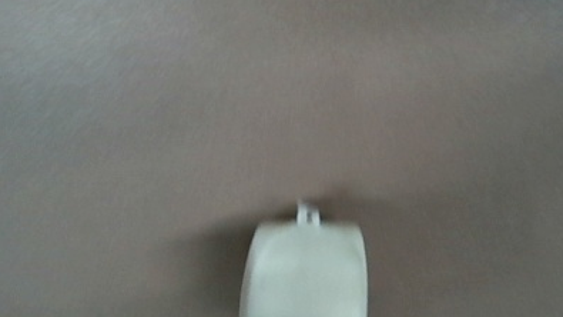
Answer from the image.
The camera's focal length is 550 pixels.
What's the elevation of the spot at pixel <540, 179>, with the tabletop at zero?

~0.0 cm

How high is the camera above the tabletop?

~17.7 cm

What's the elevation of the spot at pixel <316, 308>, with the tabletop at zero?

~3.6 cm

